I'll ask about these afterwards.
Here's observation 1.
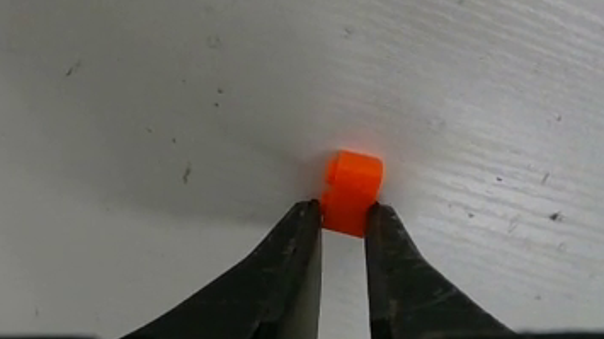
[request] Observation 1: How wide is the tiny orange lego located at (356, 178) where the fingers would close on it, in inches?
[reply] 0.5
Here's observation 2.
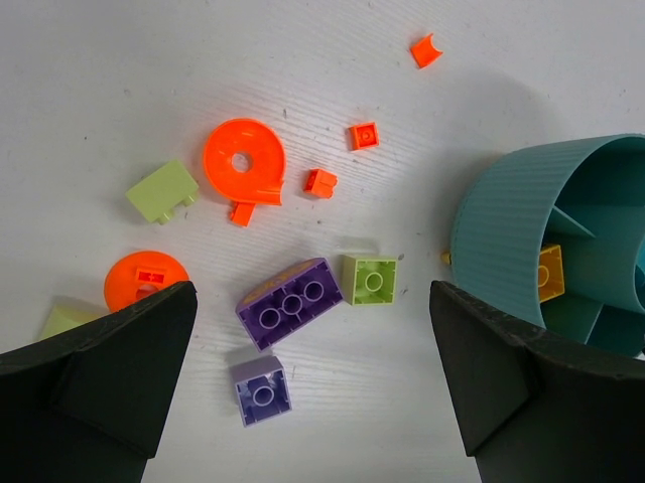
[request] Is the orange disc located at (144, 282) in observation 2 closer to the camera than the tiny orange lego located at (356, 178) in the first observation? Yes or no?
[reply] No
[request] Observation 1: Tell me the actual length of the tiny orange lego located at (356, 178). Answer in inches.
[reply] 0.7
